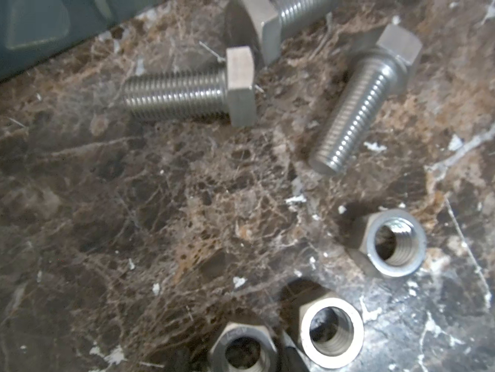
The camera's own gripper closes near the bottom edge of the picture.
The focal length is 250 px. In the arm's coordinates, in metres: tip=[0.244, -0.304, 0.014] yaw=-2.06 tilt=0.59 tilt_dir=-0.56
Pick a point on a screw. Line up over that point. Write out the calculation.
Screw: pixel (385, 48)
Where the gripper would land: (234, 361)
Error right in the image ≈ 0.052 m
Error up in the image ≈ 0.104 m
Image right, in the arm's axes = (cos(yaw), sin(yaw)) = (cos(-2.06), sin(-2.06)) = (-0.470, -0.883)
Image up, in the arm's axes = (-sin(yaw), cos(yaw)) = (0.883, -0.470)
Move = error right × image right + error up × image up = 0.052 × (-0.470, -0.883) + 0.104 × (0.883, -0.470) = (0.067, -0.095) m
Goal = tip + move = (0.244, -0.304) + (0.067, -0.095) = (0.311, -0.399) m
Length of the move = √(0.067² + (-0.095)²) = 0.116 m
Lined up to begin with (within 0.02 m)? 0.116 ≥ 0.02, so no
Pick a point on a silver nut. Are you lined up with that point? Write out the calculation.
Silver nut: pixel (388, 236)
Where the gripper would land: (234, 361)
Error right in the image ≈ 0.066 m
Error up in the image ≈ 0.045 m
Image right, in the arm's axes = (cos(yaw), sin(yaw)) = (cos(-2.06), sin(-2.06)) = (-0.470, -0.883)
Image up, in the arm's axes = (-sin(yaw), cos(yaw)) = (0.883, -0.470)
Move = error right × image right + error up × image up = 0.066 × (-0.470, -0.883) + 0.045 × (0.883, -0.470) = (0.009, -0.079) m
Goal = tip + move = (0.244, -0.304) + (0.009, -0.079) = (0.253, -0.383) m
Length of the move = √(0.009² + (-0.079)²) = 0.080 m
Lined up (within 0.02 m)? 0.080 ≥ 0.02, so no
